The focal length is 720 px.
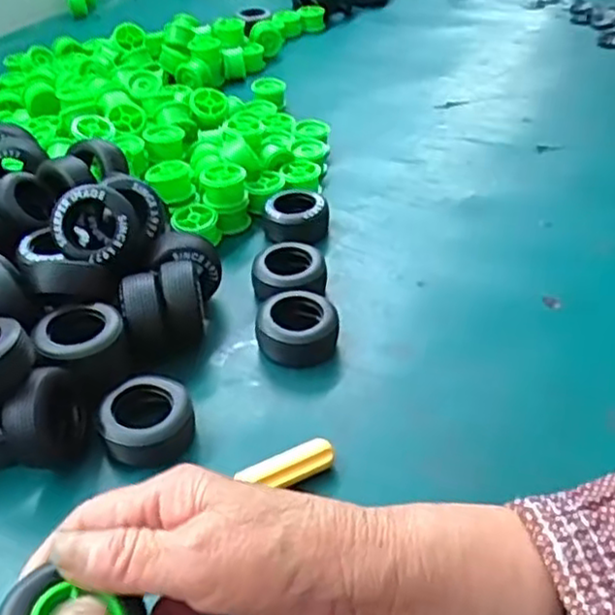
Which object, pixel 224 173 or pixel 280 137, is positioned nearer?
pixel 224 173

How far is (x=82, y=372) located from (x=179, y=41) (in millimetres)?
488

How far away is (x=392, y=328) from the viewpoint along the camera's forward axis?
0.450 metres

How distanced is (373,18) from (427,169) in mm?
439

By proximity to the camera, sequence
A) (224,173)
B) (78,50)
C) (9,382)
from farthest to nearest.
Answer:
(78,50)
(224,173)
(9,382)

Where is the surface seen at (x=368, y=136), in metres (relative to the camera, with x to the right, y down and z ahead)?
(0.055, -0.156, 0.656)

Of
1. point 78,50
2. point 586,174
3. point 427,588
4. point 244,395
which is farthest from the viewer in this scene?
point 78,50

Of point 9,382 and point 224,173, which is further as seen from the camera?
point 224,173

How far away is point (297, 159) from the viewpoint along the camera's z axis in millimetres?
584

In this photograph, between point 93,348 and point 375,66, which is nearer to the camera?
point 93,348

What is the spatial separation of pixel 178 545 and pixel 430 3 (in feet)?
3.038

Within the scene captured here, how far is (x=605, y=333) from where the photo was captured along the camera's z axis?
0.439 meters

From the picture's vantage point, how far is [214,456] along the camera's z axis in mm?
389

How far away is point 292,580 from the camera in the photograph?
0.237 meters

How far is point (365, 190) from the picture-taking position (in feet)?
1.914

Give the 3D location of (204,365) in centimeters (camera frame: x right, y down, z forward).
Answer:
(-6.3, 3.5, 43.5)

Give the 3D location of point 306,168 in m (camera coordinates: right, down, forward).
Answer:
(-0.001, -0.111, 0.573)

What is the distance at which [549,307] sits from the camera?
1.505 ft

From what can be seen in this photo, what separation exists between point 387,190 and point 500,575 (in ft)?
1.268

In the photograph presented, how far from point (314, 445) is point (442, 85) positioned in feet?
1.650

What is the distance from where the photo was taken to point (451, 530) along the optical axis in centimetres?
25.4

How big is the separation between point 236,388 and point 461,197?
0.261m

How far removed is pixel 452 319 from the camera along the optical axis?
456 millimetres
